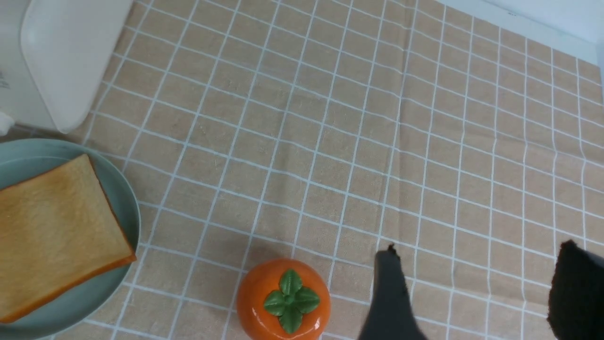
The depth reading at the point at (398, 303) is 4 inches.
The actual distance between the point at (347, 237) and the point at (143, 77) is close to 12 inches.
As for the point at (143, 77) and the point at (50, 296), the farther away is the point at (143, 77).
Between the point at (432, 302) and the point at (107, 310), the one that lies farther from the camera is the point at (432, 302).
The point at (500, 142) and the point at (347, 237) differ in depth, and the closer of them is the point at (347, 237).
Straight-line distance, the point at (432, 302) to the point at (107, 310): 13 inches.
